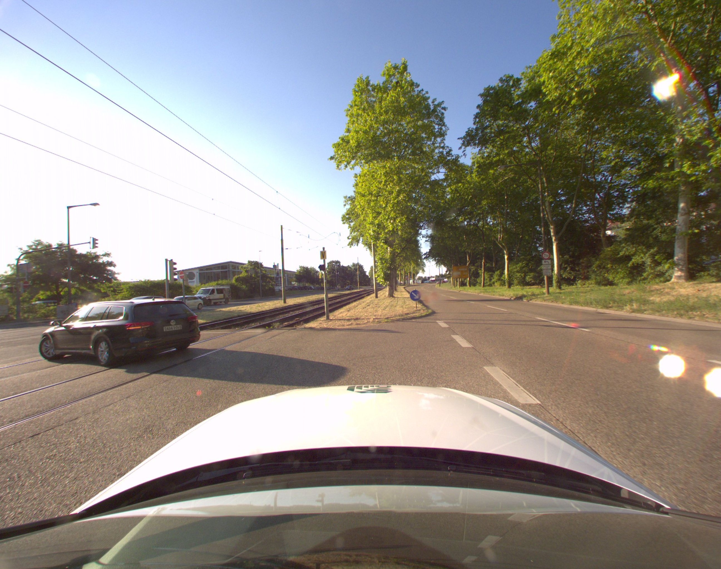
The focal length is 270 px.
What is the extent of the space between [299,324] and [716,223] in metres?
27.2

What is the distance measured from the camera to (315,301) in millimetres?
31635

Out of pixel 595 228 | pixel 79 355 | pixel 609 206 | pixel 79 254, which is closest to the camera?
pixel 79 355

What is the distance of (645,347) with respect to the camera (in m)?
5.74

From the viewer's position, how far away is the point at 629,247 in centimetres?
2057

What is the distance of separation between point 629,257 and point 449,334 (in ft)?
89.9

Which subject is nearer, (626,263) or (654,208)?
(654,208)

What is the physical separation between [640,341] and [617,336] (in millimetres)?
593

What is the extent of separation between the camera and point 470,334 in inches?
302

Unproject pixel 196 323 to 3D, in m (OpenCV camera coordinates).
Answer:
(-4.10, 0.97, 6.54)

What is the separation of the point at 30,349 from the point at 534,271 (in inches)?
1710

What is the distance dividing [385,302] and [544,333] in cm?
1331

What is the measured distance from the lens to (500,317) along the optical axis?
11175 millimetres

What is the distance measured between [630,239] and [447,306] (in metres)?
14.2

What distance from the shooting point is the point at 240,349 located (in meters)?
6.97

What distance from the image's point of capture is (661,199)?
58.4ft

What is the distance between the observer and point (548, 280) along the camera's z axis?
34725mm

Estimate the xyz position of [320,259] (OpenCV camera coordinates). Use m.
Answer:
(-2.08, -1.07, 12.42)

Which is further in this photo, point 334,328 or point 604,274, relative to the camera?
point 604,274

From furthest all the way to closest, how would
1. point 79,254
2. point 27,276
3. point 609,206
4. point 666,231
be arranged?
point 609,206 → point 79,254 → point 27,276 → point 666,231

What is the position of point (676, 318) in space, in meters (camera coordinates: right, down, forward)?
(10.40, 1.18, 9.04)

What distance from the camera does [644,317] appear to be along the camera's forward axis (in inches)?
395

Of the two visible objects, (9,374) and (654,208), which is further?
(654,208)
